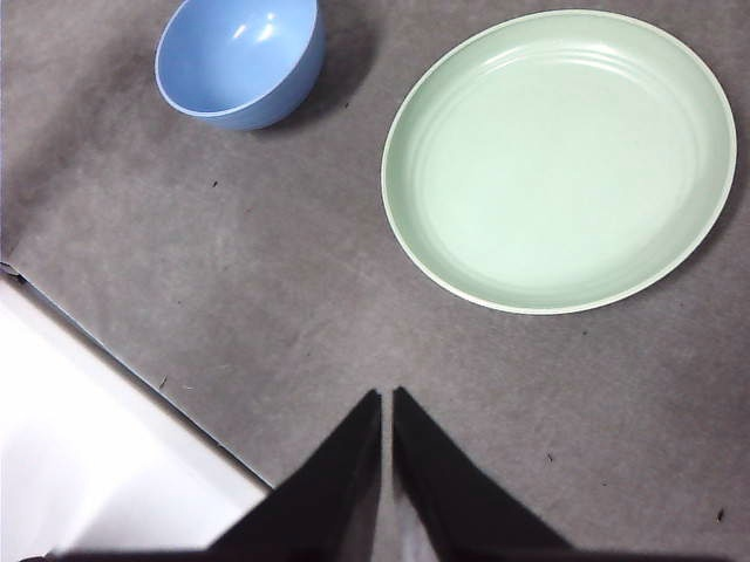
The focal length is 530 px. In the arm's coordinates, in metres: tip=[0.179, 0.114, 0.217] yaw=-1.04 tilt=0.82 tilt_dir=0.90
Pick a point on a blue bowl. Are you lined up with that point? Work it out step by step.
Blue bowl: at (238, 61)
Where the gripper would land if it went straight down: (510, 458)
Offset right in the picture ≈ -0.195 m
Offset up in the picture ≈ 0.314 m
Picture right, in the arm's axes = (cos(yaw), sin(yaw)) = (cos(-1.04), sin(-1.04)) = (0.506, -0.862)
Picture up, in the arm's axes = (-sin(yaw), cos(yaw)) = (0.862, 0.506)
Move = offset right × picture right + offset up × picture up = -0.195 × (0.506, -0.862) + 0.314 × (0.862, 0.506) = (0.172, 0.327) m
New position = tip + move = (0.179, 0.114) + (0.172, 0.327) = (0.351, 0.441) m
Length of the move = √(0.172² + 0.327²) = 0.369 m
Lined up (within 0.02 m)? 0.369 ≥ 0.02, so no
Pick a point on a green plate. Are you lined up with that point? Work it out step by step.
Green plate: at (560, 155)
Where the gripper would land if it went straight down: (510, 458)
Offset right in the picture ≈ 0.047 m
Offset up in the picture ≈ 0.182 m
Picture right, in the arm's axes = (cos(yaw), sin(yaw)) = (cos(-1.04), sin(-1.04)) = (0.506, -0.862)
Picture up, in the arm's axes = (-sin(yaw), cos(yaw)) = (0.862, 0.506)
Move = offset right × picture right + offset up × picture up = 0.047 × (0.506, -0.862) + 0.182 × (0.862, 0.506) = (0.181, 0.052) m
New position = tip + move = (0.179, 0.114) + (0.181, 0.052) = (0.360, 0.166) m
Length of the move = √(0.181² + 0.052²) = 0.188 m
Lined up (within 0.02 m)? 0.188 ≥ 0.02, so no
